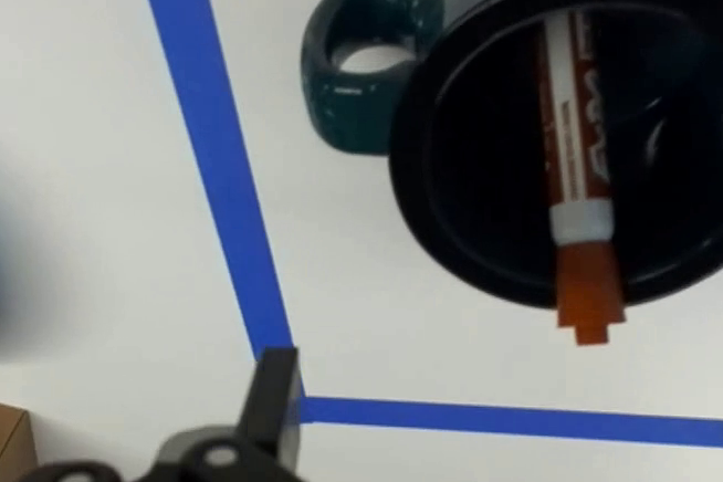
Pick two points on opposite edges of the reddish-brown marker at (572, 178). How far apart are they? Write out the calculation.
Actual span ≈ 1.7 cm
Edges: (547, 181), (609, 175)
Span in pixels = √((609 - 547)² + (181 - 175)²) = 62 px
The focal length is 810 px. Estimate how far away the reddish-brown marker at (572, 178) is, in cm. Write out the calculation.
Distance = focal length × actual span / span in pixels = 810 × 1.7 / 62 = 22.2 cm
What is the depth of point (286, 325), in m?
0.408
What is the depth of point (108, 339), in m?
0.441
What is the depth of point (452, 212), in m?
0.230
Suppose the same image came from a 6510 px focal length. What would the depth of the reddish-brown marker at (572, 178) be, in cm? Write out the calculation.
Distance = focal length × actual span / span in pixels = 6510 × 1.7 / 62 = 178.5 cm
